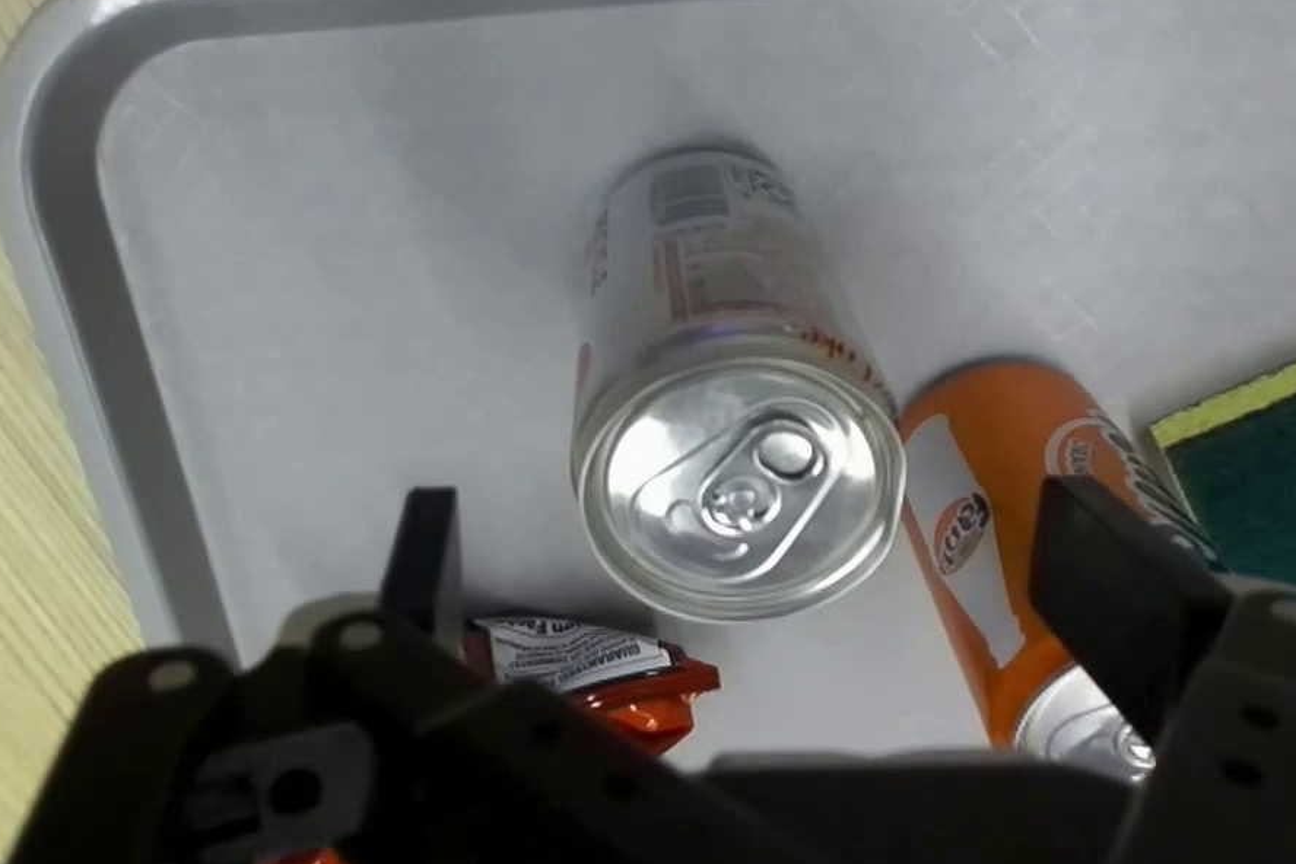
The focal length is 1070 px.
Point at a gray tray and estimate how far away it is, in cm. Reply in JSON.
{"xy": [1104, 104], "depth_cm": 23.9}
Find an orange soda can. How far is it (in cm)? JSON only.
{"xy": [1007, 425], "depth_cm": 24.8}
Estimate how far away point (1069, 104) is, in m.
0.239
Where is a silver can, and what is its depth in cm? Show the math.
Position in the image: (734, 450)
Opposite edges: (576, 417), (865, 353)
Apparent span = sqrt((865 - 576)^2 + (417 - 353)^2) = 296 px
True span: about 4.8 cm
Depth = focal length * true span / apparent span = 1070 * 4.8 / 296 = 17.4 cm
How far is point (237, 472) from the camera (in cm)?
29.1
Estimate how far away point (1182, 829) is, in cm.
7.9
